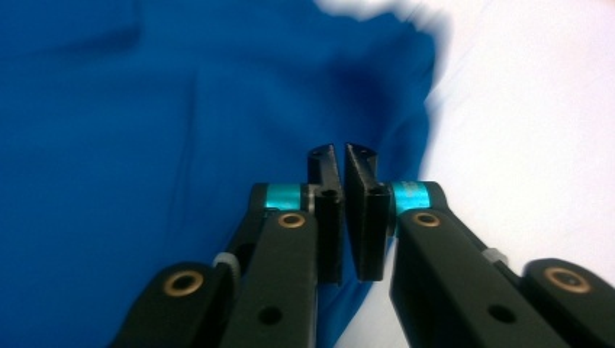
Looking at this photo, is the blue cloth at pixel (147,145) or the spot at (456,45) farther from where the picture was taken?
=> spot at (456,45)
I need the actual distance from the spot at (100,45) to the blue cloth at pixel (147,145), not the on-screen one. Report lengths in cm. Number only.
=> 6.2
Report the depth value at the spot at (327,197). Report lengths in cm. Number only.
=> 8.3
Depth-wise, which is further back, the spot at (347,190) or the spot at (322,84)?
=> spot at (322,84)
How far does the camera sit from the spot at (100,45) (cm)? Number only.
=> 15.4
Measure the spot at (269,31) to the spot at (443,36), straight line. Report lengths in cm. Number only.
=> 9.8
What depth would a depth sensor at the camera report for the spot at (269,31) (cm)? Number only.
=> 16.5
